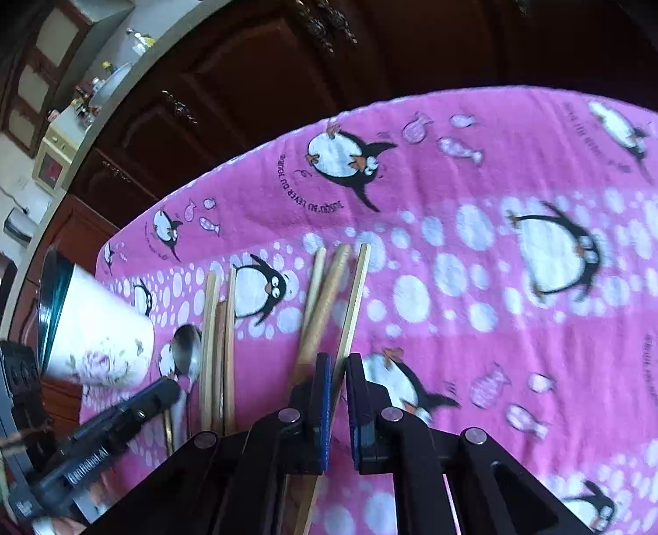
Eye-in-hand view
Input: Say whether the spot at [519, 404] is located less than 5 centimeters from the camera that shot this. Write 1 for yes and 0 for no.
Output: 0
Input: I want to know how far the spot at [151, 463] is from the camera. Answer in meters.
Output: about 0.154 meters
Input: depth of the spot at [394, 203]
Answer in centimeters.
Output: about 14.6 centimeters
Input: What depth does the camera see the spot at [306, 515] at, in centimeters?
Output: about 9.3 centimeters
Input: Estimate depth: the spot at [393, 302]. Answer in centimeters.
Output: about 13.7 centimeters
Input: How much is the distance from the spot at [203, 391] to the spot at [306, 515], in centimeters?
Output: about 10.6 centimeters
